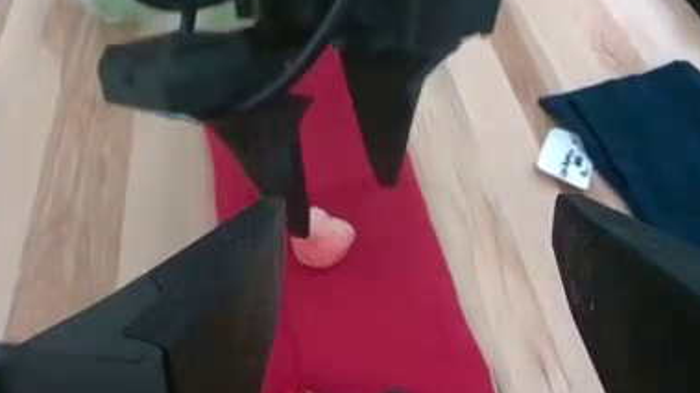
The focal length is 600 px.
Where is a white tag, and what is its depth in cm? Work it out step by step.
Location: (566, 163)
Endpoints: (543, 144), (592, 169)
Size in the image = sqrt((592 - 543)^2 + (169 - 144)^2) = 55 px
Actual size ≈ 3.6 cm
Distance from the camera = focal length * actual size / size in the image = 600 * 3.6 / 55 = 39.3 cm
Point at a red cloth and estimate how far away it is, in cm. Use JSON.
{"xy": [372, 334], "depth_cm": 29.2}
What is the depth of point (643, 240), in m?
0.083
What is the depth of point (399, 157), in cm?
30.1
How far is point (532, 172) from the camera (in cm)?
39.1
